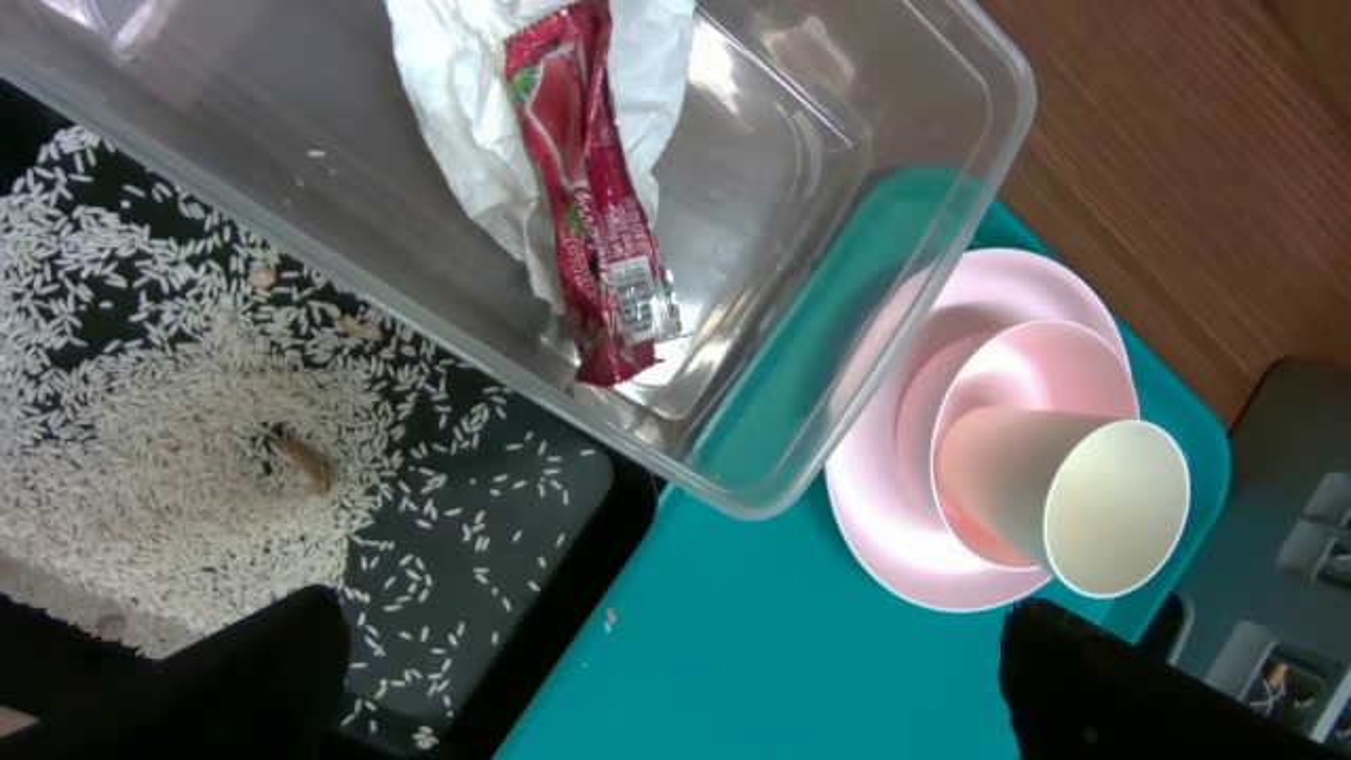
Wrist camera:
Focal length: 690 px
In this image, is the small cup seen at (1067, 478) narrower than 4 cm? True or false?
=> False.
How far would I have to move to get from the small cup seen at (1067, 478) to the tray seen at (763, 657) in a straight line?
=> The direct distance between the small cup seen at (1067, 478) and the tray seen at (763, 657) works out to 17 cm.
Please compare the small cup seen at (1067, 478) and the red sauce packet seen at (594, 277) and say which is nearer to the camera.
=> Of the small cup seen at (1067, 478) and the red sauce packet seen at (594, 277), the camera is closer to the red sauce packet.
